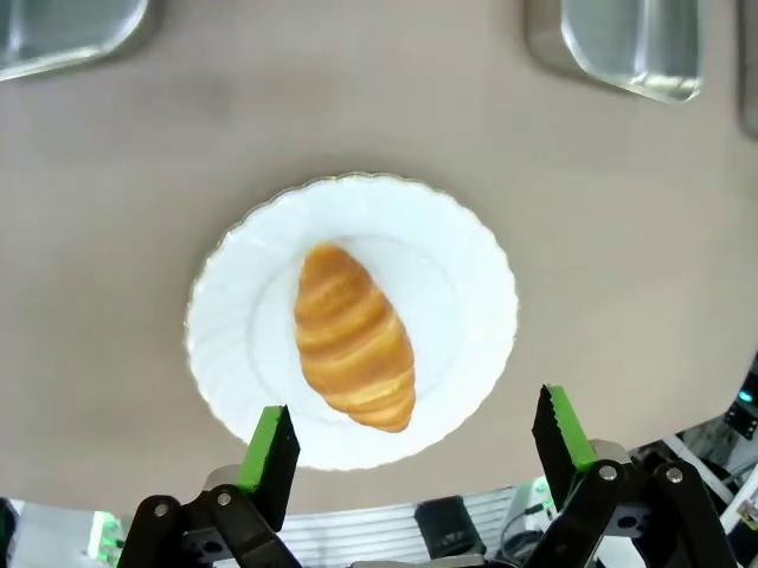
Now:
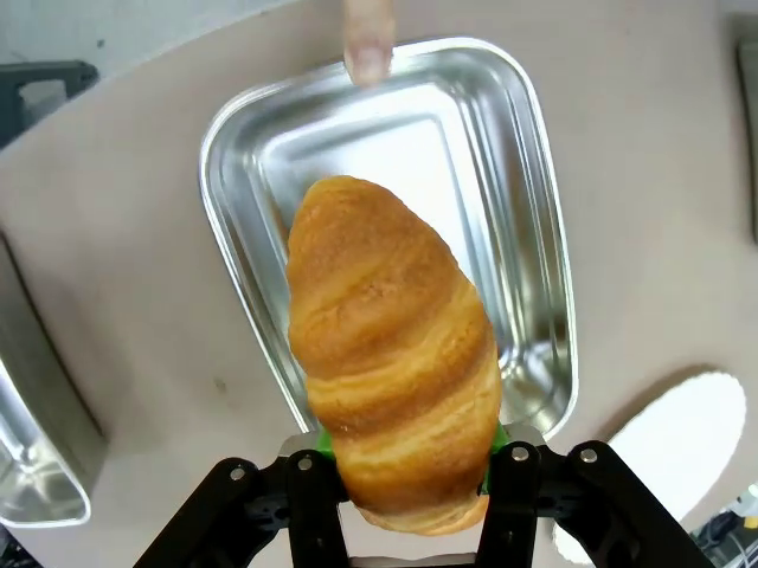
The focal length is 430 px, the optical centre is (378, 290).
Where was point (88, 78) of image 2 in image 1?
out of view
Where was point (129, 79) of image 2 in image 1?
out of view
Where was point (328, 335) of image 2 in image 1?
moved
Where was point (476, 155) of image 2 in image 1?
out of view
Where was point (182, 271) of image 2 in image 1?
out of view
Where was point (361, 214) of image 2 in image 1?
moved
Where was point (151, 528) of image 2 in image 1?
out of view
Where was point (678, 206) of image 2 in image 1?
out of view
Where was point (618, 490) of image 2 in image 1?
on the gripper
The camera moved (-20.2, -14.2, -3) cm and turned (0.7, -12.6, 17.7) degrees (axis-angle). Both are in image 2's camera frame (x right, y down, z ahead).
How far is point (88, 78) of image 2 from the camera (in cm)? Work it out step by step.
Match in image 1: out of view, so can't triangulate
Depth ≈ 82.4 cm
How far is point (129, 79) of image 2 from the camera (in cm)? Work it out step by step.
Match in image 1: out of view, so can't triangulate
Depth ≈ 16.6 cm
